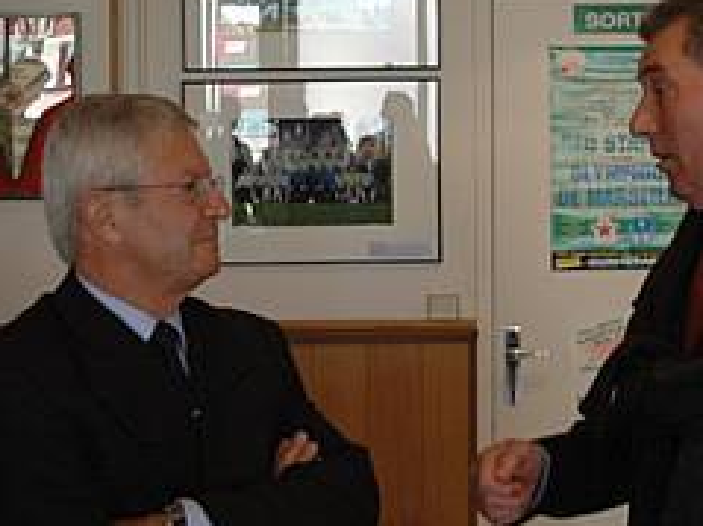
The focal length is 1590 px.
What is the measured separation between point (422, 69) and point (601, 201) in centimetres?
69

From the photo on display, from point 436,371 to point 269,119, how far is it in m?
0.93

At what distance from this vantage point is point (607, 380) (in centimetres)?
222

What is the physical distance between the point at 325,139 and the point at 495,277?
682mm

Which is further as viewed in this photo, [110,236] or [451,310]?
[451,310]

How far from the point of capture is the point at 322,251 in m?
4.92

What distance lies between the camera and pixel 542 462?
91.0 inches

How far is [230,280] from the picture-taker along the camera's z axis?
4.93 m

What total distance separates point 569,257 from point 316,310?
2.63 feet

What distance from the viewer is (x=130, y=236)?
2.10 metres

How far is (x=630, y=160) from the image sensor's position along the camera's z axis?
16.0ft

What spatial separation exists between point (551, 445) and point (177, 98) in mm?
2798

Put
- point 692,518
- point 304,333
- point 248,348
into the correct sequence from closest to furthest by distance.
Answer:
point 692,518, point 248,348, point 304,333

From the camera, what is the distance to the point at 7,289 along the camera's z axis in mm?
5106

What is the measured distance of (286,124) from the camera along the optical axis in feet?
16.1

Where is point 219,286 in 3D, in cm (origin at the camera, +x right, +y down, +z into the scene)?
(-40, 7, 492)

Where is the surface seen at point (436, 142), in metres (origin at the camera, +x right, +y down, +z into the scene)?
(0.27, -0.37, 4.90)

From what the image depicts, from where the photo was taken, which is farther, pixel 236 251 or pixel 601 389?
pixel 236 251

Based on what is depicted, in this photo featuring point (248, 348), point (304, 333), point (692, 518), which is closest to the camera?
point (692, 518)

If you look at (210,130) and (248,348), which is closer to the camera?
(248,348)

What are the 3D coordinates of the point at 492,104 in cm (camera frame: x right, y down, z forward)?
(44, -49, 490)

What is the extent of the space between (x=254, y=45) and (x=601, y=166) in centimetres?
114

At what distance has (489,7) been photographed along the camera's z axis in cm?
486
